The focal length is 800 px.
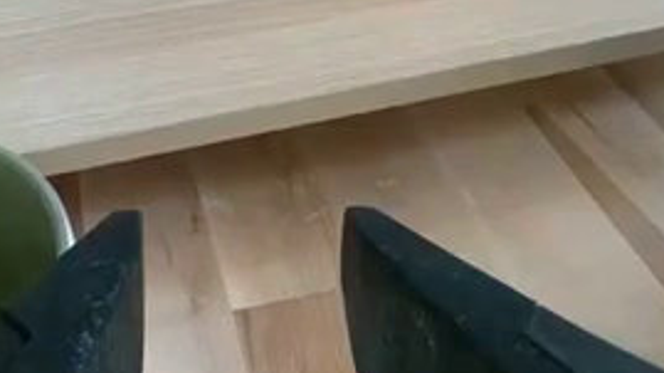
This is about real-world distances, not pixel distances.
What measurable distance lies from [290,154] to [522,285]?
95mm

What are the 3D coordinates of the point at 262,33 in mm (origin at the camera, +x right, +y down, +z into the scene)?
(-26, -57, 296)

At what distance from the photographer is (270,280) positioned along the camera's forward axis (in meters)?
0.27

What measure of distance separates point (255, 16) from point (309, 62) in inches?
1.39

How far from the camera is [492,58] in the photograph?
0.957 feet

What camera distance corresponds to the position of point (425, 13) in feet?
1.01

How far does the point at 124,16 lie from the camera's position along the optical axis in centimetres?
30.1

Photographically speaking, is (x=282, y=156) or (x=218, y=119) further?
(x=282, y=156)

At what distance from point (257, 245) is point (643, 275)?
0.12 meters

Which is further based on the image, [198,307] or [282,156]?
[282,156]

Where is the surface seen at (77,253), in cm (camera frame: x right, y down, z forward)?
(-2.8, 0.7, 8.6)

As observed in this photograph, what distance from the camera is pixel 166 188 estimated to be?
299 mm

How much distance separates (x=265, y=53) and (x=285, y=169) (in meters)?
0.05

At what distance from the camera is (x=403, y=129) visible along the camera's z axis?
12.93 inches

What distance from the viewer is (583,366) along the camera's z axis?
72 mm

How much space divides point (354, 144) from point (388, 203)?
0.03m

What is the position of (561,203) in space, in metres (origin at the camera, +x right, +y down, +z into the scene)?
(0.078, 0.005, 0.305)

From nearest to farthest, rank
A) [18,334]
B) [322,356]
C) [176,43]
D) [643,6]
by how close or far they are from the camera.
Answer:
[18,334] < [322,356] < [176,43] < [643,6]

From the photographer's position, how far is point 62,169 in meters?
0.25

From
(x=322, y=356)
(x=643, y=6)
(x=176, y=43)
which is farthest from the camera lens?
(x=643, y=6)

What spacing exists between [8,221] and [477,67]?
0.17m

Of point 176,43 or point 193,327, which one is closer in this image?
point 193,327

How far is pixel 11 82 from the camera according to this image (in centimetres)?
27.0
